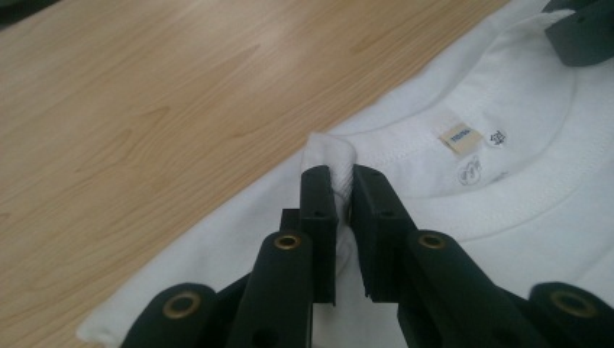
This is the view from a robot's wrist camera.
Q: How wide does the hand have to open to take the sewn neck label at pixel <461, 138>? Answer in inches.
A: about 0.5 in
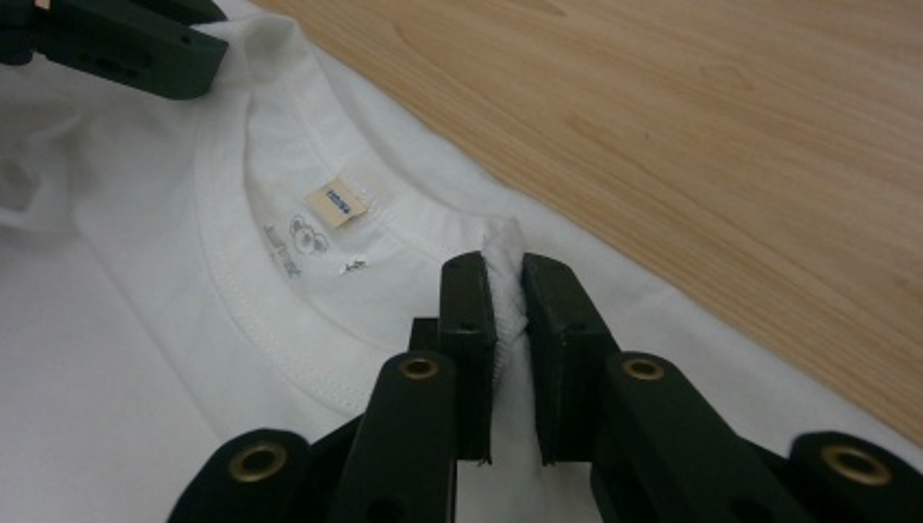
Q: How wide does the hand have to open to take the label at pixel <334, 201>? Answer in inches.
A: about 0.5 in
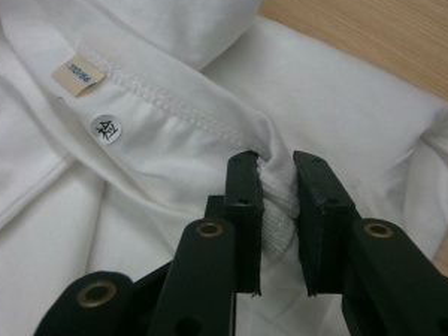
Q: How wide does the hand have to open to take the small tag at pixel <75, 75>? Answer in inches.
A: about 0.4 in
